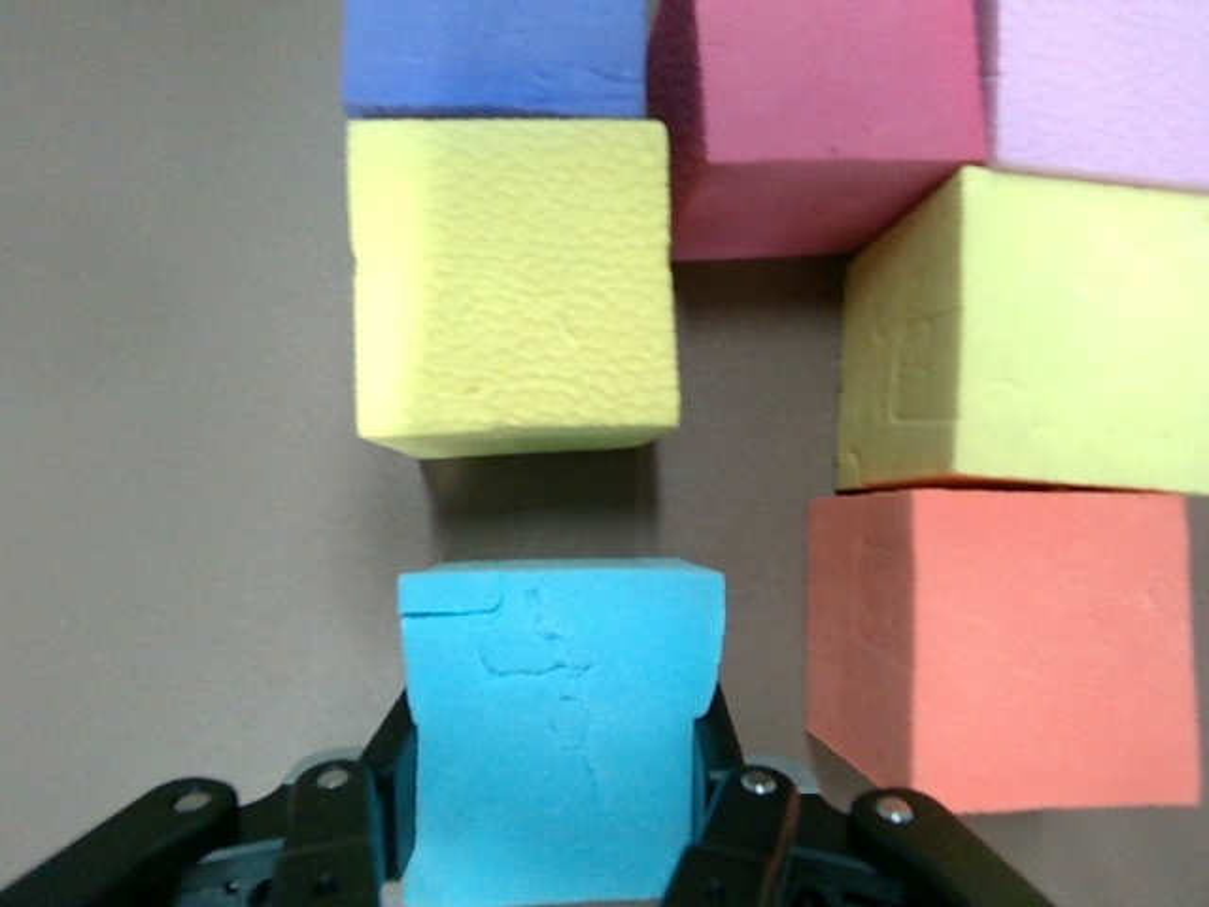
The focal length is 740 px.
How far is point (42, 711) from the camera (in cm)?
18.1
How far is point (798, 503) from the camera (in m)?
0.202
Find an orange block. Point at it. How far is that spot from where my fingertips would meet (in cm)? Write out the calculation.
Where the fingertips would meet: at (564, 738), depth ≈ 16.4 cm
Orange block: at (1002, 643), depth ≈ 14.3 cm
Forward = object depth - fingertip depth = 14.3 - 16.4 = -2.1 cm
Right of the fingertips ≈ 8.7 cm
Down from the fingertips ≈ -2.6 cm
Distance = sqrt(forward^2 + right^2 + down^2) = sqrt((-2.1)^2 + 8.7^2 + (-2.6)^2) = 9.3 cm
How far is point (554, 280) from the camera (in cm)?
13.6
